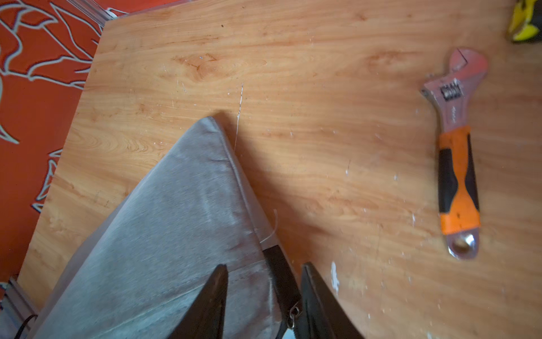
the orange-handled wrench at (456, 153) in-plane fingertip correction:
Right by 0.187 metres and up by 0.015 metres
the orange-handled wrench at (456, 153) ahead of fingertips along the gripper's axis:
0.112 metres
